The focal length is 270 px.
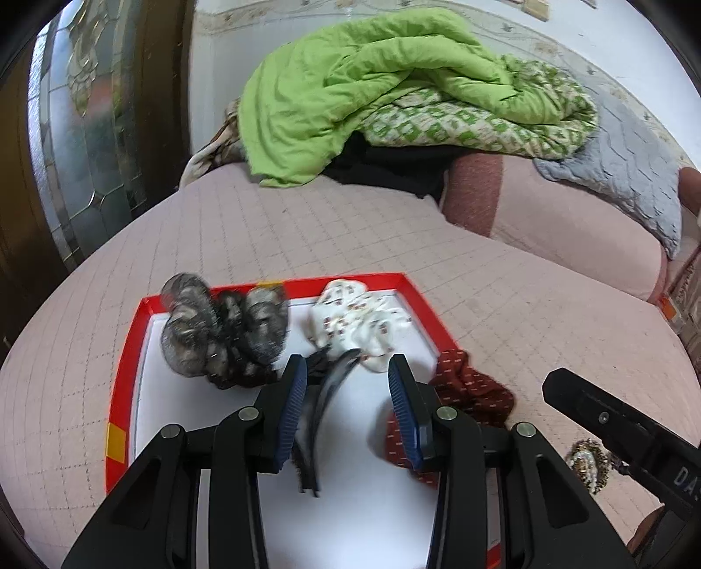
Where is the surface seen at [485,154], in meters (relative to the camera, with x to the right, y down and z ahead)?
(0.279, -0.283, 0.445)

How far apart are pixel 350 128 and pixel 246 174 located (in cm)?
23.7

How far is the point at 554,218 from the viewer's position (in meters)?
0.433

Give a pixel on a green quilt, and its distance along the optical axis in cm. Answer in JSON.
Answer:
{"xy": [372, 87], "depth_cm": 41.9}

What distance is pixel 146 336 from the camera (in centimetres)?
19.2

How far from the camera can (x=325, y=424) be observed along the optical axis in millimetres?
166

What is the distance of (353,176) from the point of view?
49.4 cm

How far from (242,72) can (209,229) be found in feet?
2.371

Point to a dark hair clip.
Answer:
(323, 393)

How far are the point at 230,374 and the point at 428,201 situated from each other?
20.36 inches

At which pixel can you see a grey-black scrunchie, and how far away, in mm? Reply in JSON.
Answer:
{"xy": [224, 332], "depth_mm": 162}

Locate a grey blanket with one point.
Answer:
(622, 166)

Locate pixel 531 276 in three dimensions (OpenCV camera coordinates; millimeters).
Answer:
(311, -28, 381)

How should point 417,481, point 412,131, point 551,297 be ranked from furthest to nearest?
point 412,131
point 551,297
point 417,481

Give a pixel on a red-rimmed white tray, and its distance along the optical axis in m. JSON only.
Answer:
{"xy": [127, 354], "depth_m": 0.156}

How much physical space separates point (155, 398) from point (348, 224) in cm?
33.6

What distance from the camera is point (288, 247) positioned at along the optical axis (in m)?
0.339

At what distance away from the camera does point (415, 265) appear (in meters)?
0.347

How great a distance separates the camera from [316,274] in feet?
0.999

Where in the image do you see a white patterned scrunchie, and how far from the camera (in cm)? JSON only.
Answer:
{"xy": [359, 320], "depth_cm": 20.2}

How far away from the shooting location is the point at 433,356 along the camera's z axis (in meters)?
0.228

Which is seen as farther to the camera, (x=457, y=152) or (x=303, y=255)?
(x=457, y=152)

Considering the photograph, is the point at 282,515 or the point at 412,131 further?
the point at 412,131
